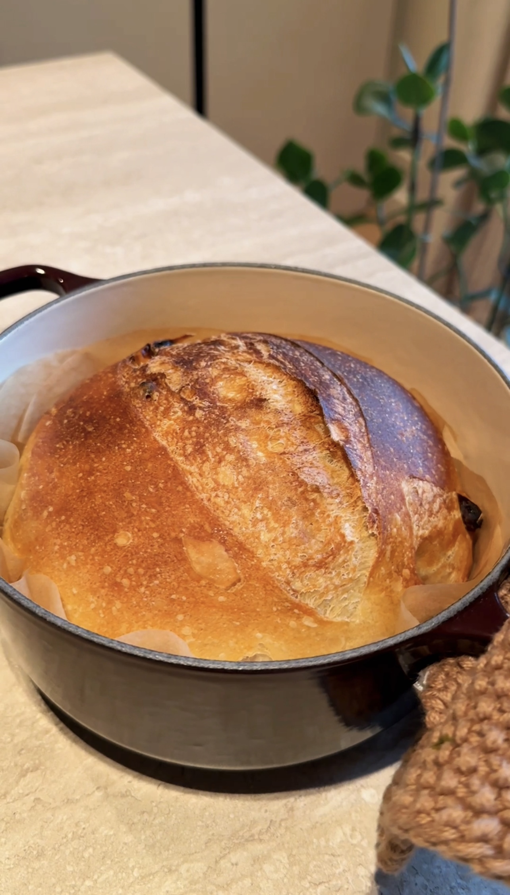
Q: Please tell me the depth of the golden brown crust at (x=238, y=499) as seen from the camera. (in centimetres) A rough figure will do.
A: I'd say 47 cm.
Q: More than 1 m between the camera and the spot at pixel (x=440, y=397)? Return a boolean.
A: false
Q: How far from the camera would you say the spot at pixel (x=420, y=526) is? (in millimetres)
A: It's 499 mm away.
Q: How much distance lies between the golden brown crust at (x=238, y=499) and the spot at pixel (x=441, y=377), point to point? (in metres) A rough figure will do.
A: approx 0.16 m
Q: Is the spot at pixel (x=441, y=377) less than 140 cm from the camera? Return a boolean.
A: true
